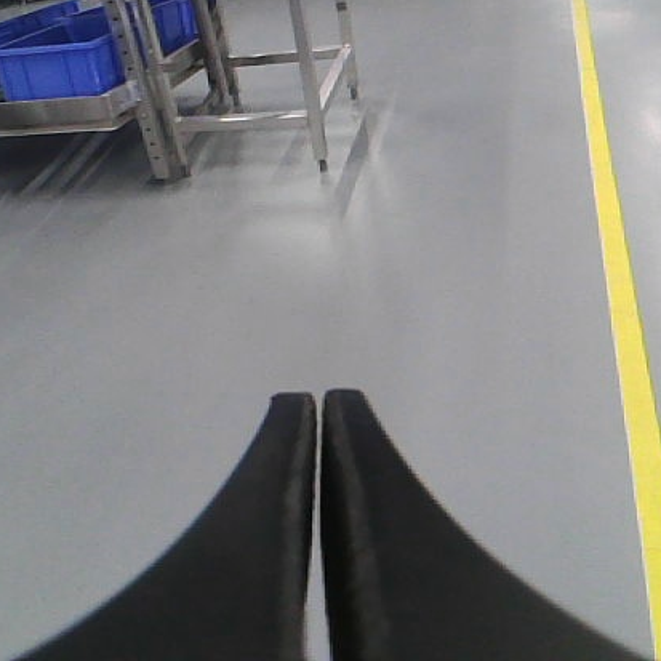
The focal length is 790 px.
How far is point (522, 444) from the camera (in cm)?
140.8
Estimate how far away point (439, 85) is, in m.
2.871
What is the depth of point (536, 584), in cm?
117.7
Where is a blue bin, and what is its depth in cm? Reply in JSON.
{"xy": [58, 61], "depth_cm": 225.3}
